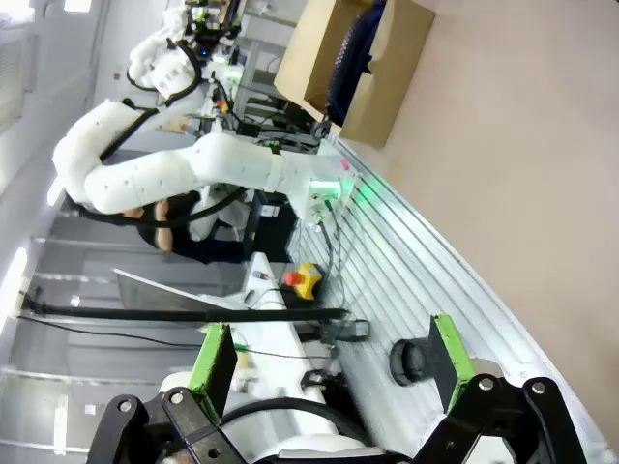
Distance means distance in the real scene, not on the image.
[INFO] point (x=576, y=376) ↔ point (x=452, y=212) distance: 9.8in
[INFO] point (x=576, y=376) depth (from camera): 9.9in
[INFO] nearer item, point (x=420, y=386) vs point (x=58, y=227): Point (x=420, y=386)
[INFO] point (x=34, y=261) range from camera: 116.8in
